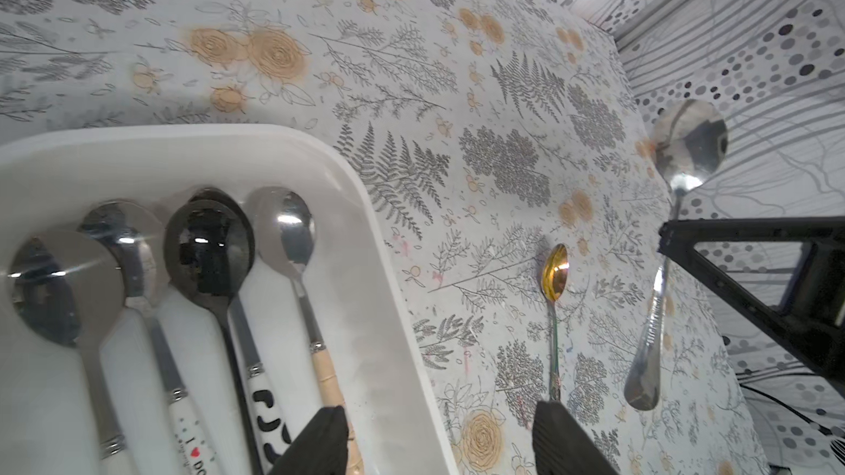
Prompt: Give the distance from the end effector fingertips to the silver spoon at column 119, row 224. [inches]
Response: Around 7.0 in to the silver spoon at column 119, row 224.

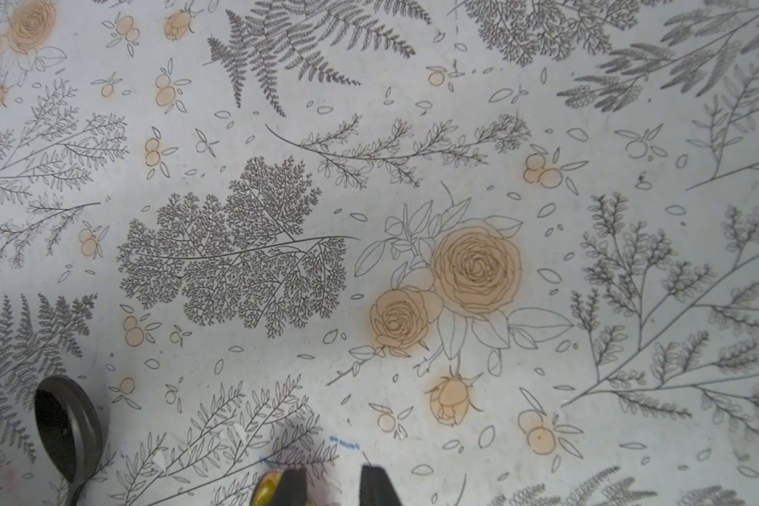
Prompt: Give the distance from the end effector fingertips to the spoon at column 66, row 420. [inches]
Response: Around 6.4 in to the spoon at column 66, row 420.

